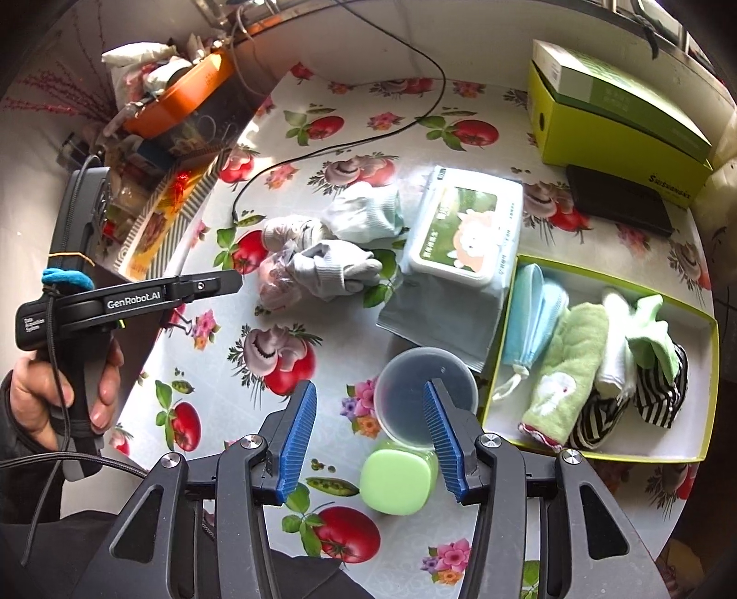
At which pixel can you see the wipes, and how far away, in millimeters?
[465,231], 200 millimeters

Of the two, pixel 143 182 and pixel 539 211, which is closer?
pixel 539 211

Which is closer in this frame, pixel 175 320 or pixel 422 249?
pixel 422 249

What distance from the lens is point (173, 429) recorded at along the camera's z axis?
11.90 inches

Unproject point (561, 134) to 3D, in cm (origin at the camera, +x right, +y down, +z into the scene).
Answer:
(22.4, -20.7, 22.1)

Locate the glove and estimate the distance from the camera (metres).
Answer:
(336,270), 0.243 metres

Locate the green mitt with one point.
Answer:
[571, 364]

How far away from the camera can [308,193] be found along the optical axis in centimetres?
35.3

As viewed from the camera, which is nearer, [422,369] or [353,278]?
[422,369]

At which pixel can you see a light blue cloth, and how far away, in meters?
[530,318], 0.199 meters

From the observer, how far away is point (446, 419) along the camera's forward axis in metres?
0.090

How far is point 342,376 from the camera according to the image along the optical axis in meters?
0.262

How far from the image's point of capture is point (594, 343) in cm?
15.5

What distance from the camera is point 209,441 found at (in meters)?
0.281

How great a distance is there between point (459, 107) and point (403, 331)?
377mm

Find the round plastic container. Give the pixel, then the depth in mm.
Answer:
[415, 396], 182 mm

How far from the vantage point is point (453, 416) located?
90 mm

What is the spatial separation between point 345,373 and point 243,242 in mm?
240

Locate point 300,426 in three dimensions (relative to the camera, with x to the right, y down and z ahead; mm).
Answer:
(-23, 38, 87)

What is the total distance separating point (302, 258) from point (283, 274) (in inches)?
1.40

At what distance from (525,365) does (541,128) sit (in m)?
0.296

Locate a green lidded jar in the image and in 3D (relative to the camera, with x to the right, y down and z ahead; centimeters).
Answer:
[399,479], at (2.1, 11.1, 16.4)

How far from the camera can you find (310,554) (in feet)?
0.683
